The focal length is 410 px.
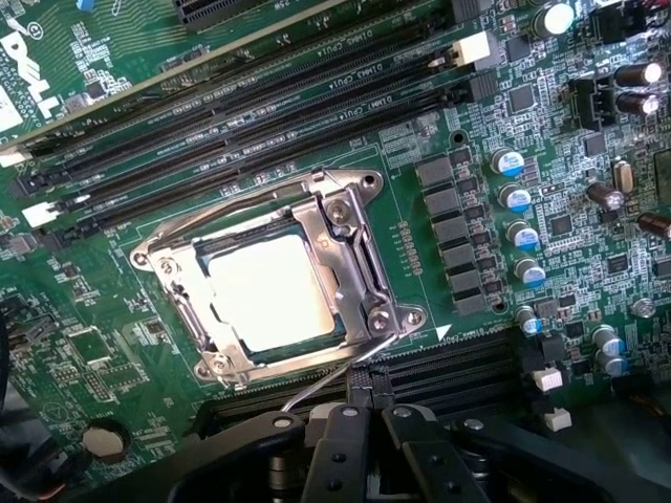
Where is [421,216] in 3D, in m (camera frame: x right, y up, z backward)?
(0.030, 0.014, -0.144)

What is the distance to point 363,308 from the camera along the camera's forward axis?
15.7 cm

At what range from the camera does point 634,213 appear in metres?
0.138

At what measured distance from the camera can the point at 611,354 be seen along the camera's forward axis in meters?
0.149

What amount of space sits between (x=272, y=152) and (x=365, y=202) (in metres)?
0.036

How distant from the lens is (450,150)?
0.135m

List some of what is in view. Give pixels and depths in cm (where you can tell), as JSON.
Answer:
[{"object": "cpu", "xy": [276, 293], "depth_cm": 15.2}, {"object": "thin wire lever", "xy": [315, 387]}]

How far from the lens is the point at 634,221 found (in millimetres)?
139

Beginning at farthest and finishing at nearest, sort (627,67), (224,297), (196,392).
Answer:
(196,392) → (224,297) → (627,67)

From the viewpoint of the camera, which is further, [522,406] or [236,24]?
[522,406]

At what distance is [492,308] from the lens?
156mm

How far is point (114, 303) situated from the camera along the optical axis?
17.0cm

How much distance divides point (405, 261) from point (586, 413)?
101 millimetres

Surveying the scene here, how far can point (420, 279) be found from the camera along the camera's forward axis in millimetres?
153

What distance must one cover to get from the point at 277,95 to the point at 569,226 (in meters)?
0.108

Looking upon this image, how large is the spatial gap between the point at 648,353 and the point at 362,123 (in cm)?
14.1

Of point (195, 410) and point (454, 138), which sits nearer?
point (454, 138)

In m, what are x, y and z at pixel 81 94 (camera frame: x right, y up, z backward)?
(-0.086, 0.055, -0.138)
